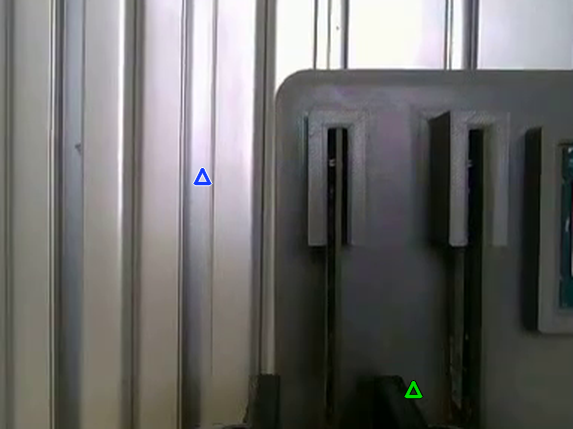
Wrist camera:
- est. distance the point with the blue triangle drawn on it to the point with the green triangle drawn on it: 9.0 centimetres
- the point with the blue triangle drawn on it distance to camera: 18.2 centimetres
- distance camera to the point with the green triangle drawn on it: 17.3 centimetres
